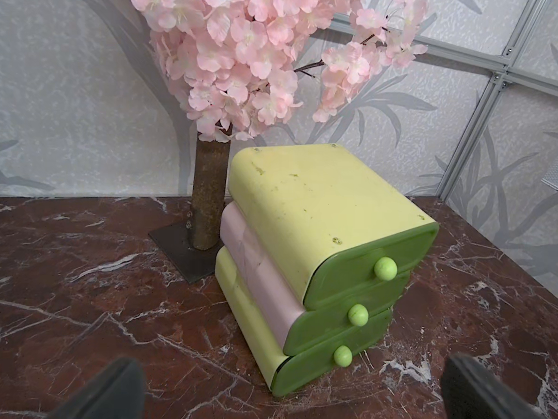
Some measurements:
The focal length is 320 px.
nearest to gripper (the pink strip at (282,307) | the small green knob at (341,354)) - the pink strip
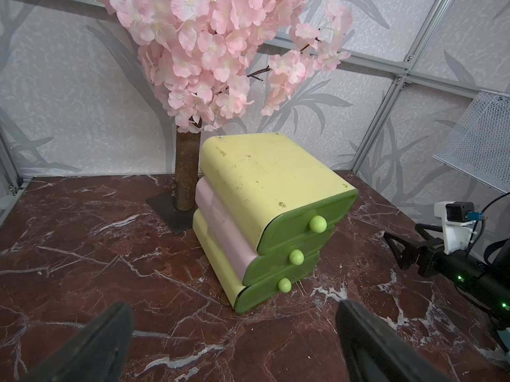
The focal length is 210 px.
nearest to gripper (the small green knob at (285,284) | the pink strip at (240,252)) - the pink strip
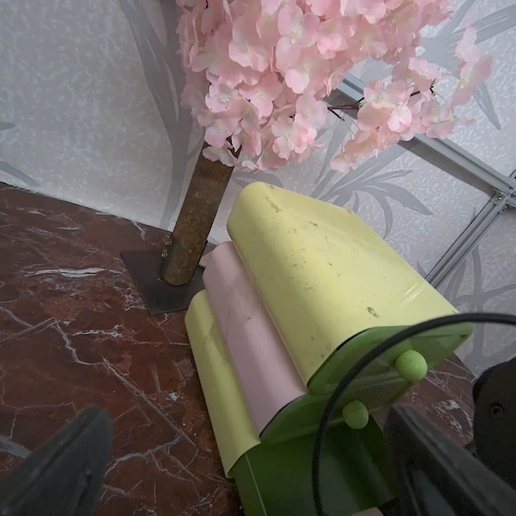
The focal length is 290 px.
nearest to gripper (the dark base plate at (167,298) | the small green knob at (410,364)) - the small green knob
